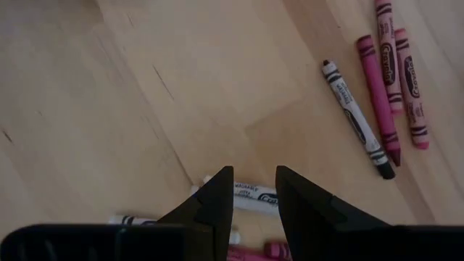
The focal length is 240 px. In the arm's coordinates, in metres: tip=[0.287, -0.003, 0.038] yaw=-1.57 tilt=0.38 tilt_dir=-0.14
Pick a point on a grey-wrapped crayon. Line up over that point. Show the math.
Grey-wrapped crayon: at (249, 197)
Where the gripper would land: (246, 161)
Gap right in the picture ~ 0.001 m
Gap up in the picture ~ -0.023 m
Picture right, in the arm's axes = (cos(yaw), sin(yaw)) = (cos(-1.57), sin(-1.57)) = (0.001, -1.000)
Picture up, in the arm's axes = (-sin(yaw), cos(yaw)) = (1.000, 0.001)
Move = gap right * picture right + gap up * picture up = 0.001 * (0.001, -1.000) + (-0.023) * (1.000, 0.001) = (-0.023, -0.001) m
Goal = tip + move = (0.287, -0.003) + (-0.023, -0.001) = (0.264, -0.004) m
Distance to move = sqrt((-0.023)**2 + (-0.001)**2) = 0.023 m
Lined up to begin with (within 0.02 m)? 0.023 >= 0.02, so no
